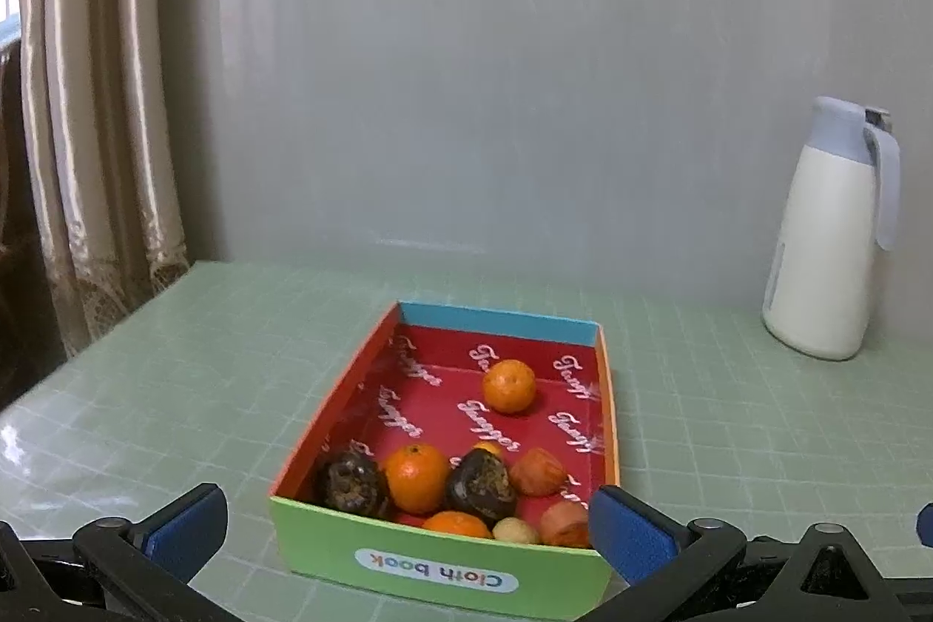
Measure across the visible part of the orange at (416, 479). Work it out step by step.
True size ≈ 3.6 cm
Endpoints: (389, 488), (450, 470)
Size in pixels = sqrt((450 - 389)^2 + (488 - 470)^2) = 64 px
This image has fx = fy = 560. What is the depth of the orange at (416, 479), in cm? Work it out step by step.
Depth = focal length * true size / size in pixels = 560 * 3.6 / 64 = 31.5 cm
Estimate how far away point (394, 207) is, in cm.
66.9
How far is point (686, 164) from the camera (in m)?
0.543
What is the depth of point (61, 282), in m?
0.652
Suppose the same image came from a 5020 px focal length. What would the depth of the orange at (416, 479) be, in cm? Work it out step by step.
Depth = focal length * true size / size in pixels = 5020 * 3.6 / 64 = 282.4 cm
